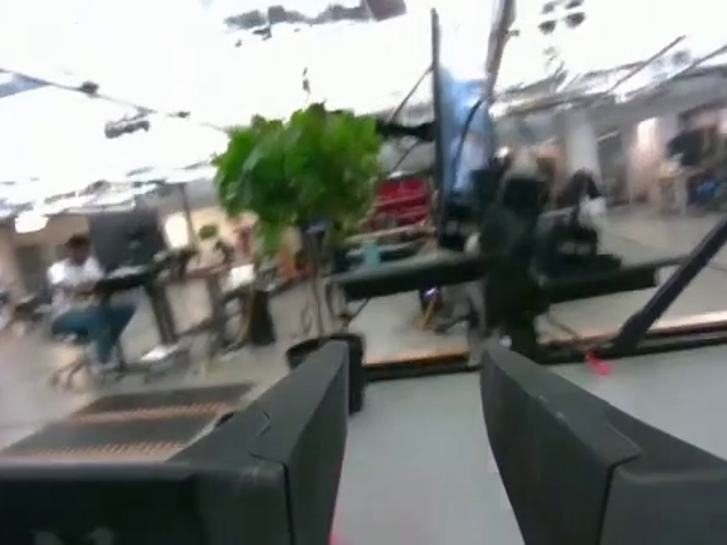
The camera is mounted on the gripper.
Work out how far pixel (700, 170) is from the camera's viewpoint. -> 3.17 metres
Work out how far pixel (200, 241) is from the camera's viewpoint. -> 3.68 metres
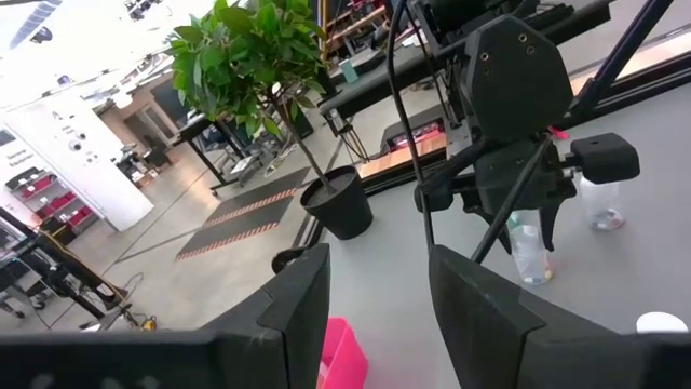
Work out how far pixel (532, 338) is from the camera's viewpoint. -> 0.06 metres
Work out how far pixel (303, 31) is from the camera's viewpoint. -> 0.46 metres
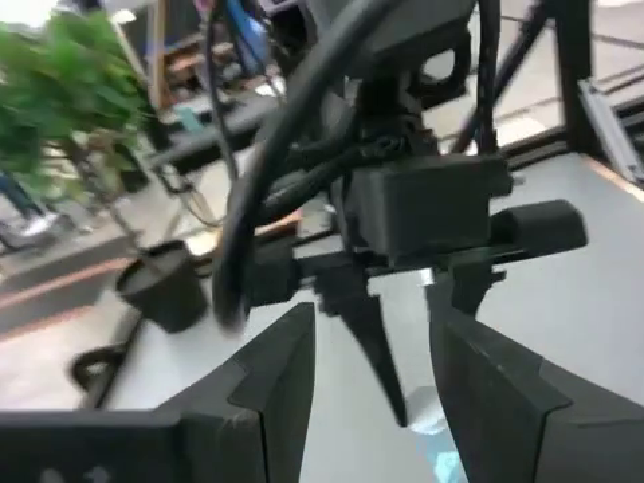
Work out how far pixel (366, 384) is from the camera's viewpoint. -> 0.43 metres
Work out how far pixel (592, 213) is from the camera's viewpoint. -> 0.51 metres
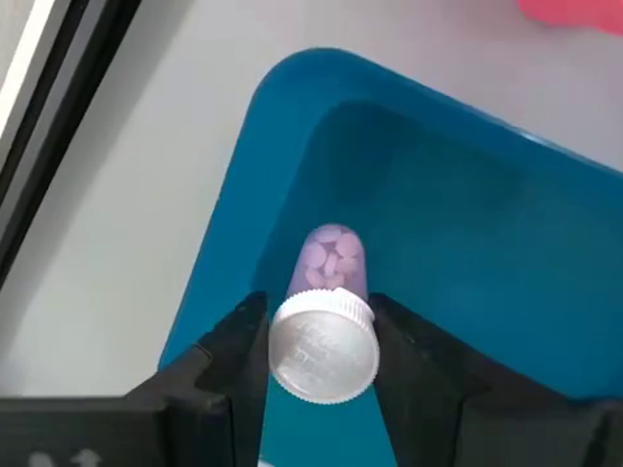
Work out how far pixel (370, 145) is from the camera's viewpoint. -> 0.17 metres
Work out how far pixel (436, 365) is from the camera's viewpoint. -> 0.07 metres
